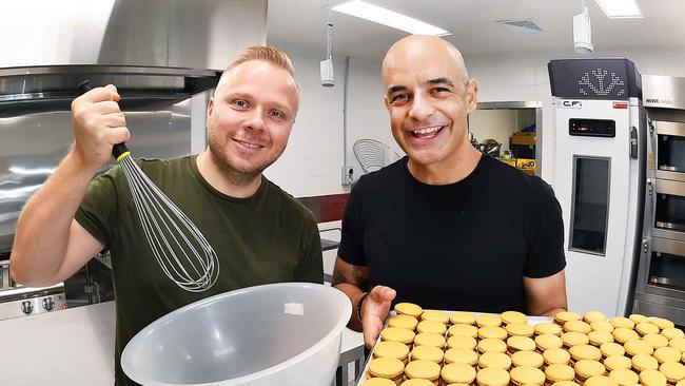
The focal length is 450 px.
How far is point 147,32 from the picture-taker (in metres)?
1.85

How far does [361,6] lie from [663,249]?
8.91ft

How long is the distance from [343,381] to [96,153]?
1372 mm

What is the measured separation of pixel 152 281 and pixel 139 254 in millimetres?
75

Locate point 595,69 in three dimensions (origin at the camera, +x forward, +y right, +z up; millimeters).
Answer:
(3057, 1714, 837)

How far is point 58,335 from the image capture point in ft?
6.17

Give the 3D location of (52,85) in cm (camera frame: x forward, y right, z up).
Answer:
(208, -134, 49)

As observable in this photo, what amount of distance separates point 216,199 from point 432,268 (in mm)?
596

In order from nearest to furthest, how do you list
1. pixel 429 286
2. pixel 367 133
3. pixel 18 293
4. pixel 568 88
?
pixel 429 286, pixel 18 293, pixel 568 88, pixel 367 133

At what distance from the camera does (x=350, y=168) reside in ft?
17.0

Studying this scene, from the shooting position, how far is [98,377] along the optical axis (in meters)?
1.99

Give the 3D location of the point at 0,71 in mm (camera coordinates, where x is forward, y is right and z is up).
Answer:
(1653, -1251, 445)

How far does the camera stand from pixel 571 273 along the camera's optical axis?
10.9ft

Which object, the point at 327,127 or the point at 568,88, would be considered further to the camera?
the point at 327,127

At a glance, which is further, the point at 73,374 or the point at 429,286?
the point at 73,374

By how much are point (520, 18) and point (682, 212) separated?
1.87 metres

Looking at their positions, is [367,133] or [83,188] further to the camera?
[367,133]

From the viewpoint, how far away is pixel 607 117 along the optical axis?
120 inches

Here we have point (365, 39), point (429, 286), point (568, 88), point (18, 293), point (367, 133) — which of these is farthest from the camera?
point (367, 133)

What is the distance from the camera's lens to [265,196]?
124 cm

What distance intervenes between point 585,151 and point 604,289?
986 mm

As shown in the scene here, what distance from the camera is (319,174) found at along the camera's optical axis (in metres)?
4.84

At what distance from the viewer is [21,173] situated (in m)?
2.23
